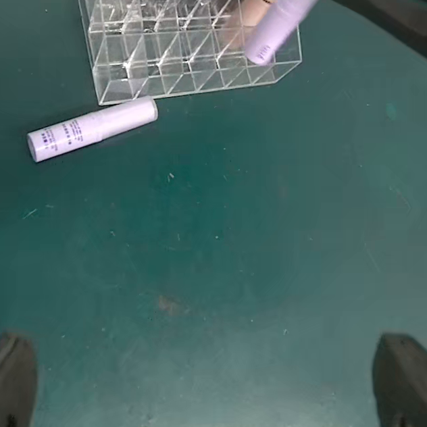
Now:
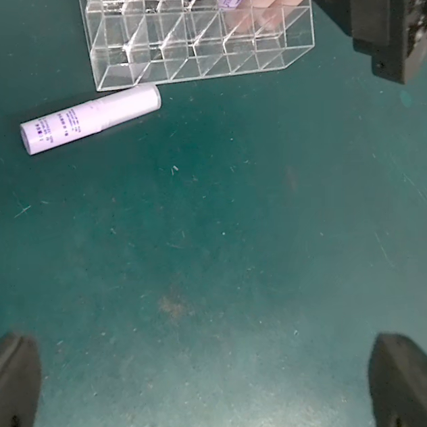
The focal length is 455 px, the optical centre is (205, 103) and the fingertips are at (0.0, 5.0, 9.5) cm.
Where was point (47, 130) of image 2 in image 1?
[52, 138]
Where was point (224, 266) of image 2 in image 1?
[217, 268]
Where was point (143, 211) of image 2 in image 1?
[140, 215]
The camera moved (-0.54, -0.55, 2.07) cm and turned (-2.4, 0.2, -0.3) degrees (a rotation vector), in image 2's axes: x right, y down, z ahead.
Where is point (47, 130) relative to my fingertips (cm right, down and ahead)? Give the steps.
Same point in image 1: (52, 138)
Lens distortion: small
Corrected for the turn = (52, 138) rotated by (2.4, -0.2, 0.3) degrees = (50, 118)
Disparity in y = 118 - 130 = -12 px
Pixels from centre = 118 - 103 = 15 px
Depth = (focal length * move down - pixels from centre * move ahead) / disparity = (455 * (-0.55) - 15 * 2.07) / (-12) = (-250.25 - 31.05) / (-12) = -281.3 / (-12) = 23.4 cm
Right of the camera = (x - centre x) * depth / focal length = (47 - 205) * 23.4 / 455 = -8.1 cm
Down from the camera = (y - centre y) * depth / focal length = (130 - 103) * 23.4 / 455 = 1.4 cm
From the fingertips = (right, down, depth) - fingertips = (-8.1, 1.4, 23.4) - (0.0, 5.0, 9.5) = (-8.1, -3.6, 13.9) cm
If I closed now, would that point be between the fingertips? no
